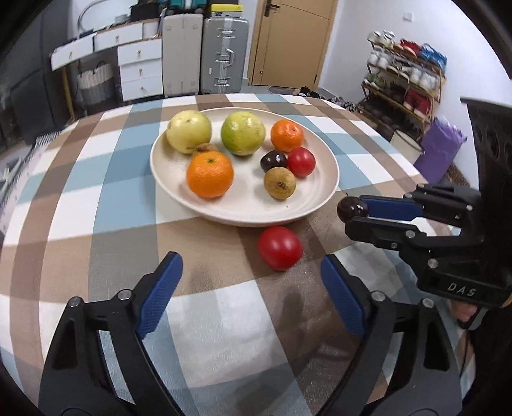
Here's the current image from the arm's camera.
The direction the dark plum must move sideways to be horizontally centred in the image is left.
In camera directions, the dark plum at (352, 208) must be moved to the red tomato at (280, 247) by 2.6 in to the left, 1.1 in down and 0.4 in back.
